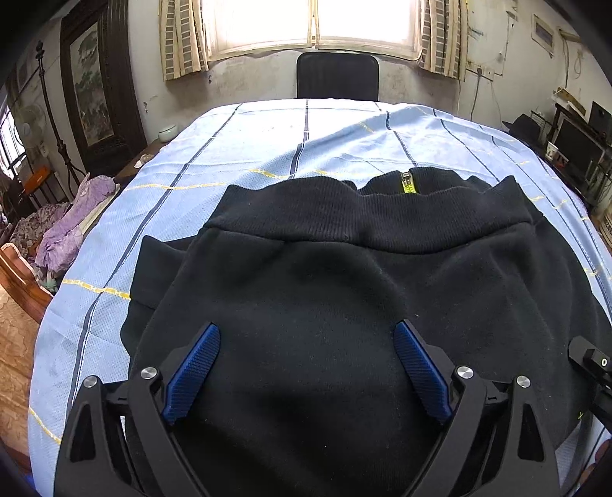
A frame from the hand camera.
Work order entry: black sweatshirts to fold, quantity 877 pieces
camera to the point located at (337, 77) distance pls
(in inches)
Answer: 35.3
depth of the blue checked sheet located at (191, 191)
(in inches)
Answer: 9.1
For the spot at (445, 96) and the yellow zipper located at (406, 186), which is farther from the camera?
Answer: spot at (445, 96)
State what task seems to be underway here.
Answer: A piece of clothing seems to be getting handled or folded on a cloth-covered surface.
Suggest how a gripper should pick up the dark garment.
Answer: Pinch a fabric edge and lift gently.
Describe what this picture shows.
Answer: Two black gripper jaws with blue pads reach toward a black garment lying on a light blue patterned cloth in a cluttered room with a curtained window.
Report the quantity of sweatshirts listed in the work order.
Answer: The work order lists 877 pieces.
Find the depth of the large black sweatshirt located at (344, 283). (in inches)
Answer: 4.6
